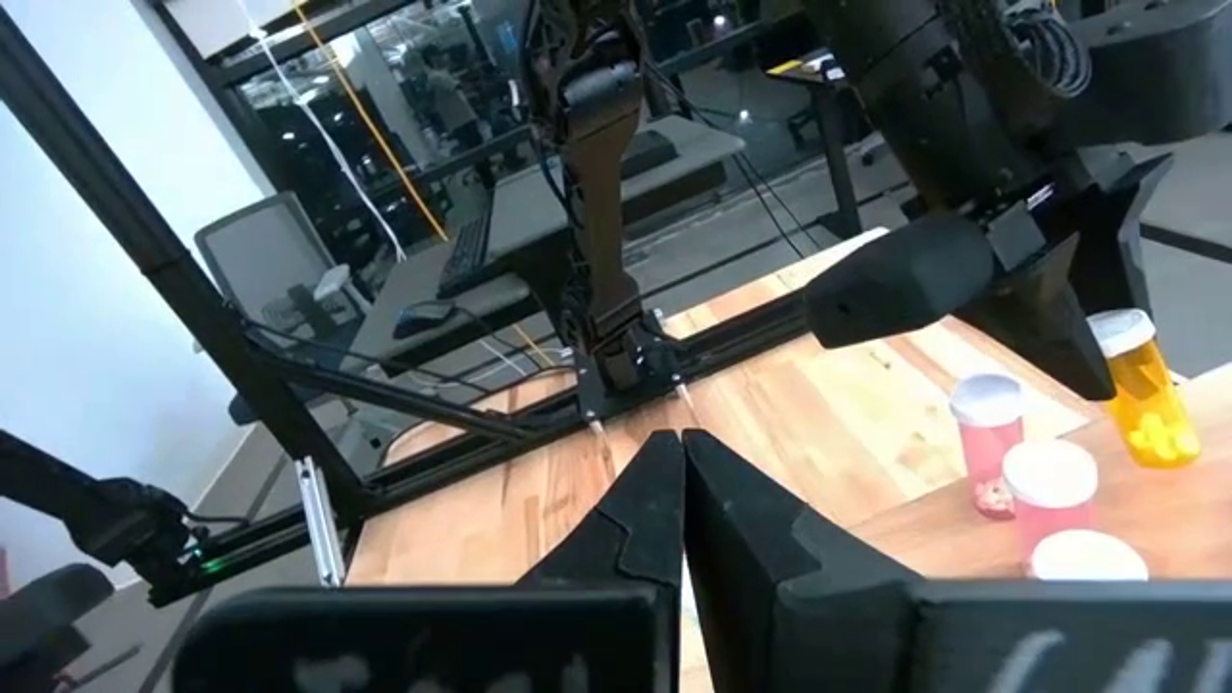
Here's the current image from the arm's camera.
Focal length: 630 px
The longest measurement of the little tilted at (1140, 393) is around 7 cm.
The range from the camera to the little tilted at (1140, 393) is 26 cm.
